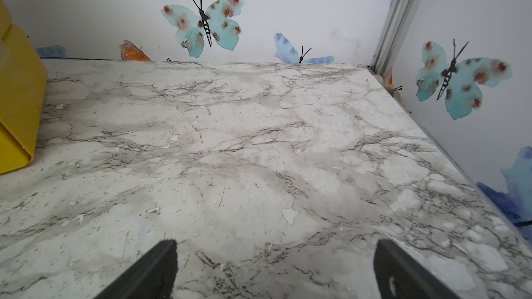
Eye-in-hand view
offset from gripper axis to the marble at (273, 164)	right 3 mm, down 49 mm
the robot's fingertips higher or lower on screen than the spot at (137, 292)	higher
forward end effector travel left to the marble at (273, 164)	139 mm
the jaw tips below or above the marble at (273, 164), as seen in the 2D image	below
